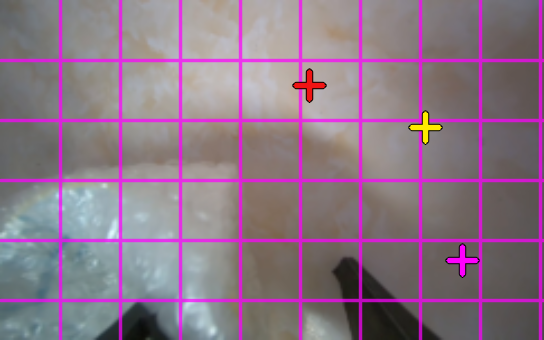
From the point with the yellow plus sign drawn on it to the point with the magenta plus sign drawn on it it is 6 cm.
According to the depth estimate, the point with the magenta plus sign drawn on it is 9 cm from the camera.
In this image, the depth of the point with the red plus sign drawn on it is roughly 11 cm.
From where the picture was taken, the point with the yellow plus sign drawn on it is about 9 cm away.
